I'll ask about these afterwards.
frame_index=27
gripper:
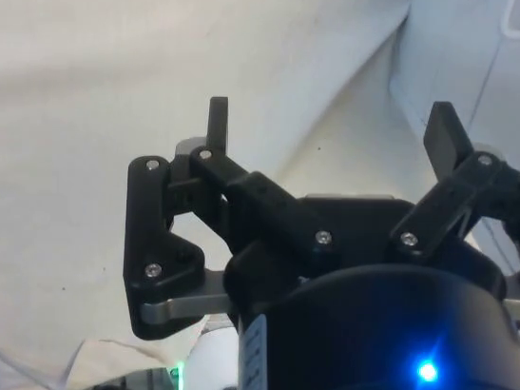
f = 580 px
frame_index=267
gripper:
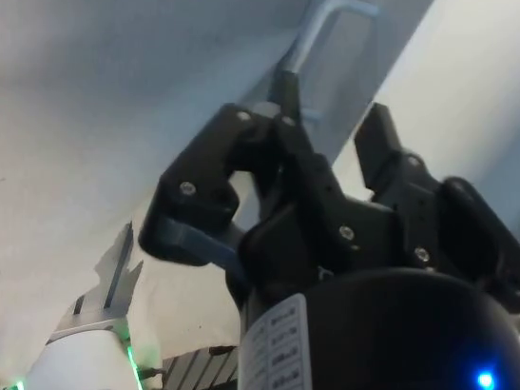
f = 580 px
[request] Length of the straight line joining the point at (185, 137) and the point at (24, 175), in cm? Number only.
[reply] 15.9
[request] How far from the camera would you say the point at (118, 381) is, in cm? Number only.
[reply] 73.7
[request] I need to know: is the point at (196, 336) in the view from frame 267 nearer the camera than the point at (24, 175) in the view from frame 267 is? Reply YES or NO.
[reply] NO
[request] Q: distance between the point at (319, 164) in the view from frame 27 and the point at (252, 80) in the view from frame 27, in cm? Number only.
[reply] 13.3
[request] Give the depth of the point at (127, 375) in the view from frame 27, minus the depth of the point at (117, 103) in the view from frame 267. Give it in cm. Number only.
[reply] 30.2
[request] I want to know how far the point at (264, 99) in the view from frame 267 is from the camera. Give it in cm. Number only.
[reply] 61.8
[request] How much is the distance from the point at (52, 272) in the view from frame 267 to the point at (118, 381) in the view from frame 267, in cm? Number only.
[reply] 18.1
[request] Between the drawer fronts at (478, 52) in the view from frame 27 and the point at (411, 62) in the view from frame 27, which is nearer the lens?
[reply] drawer fronts at (478, 52) in the view from frame 27
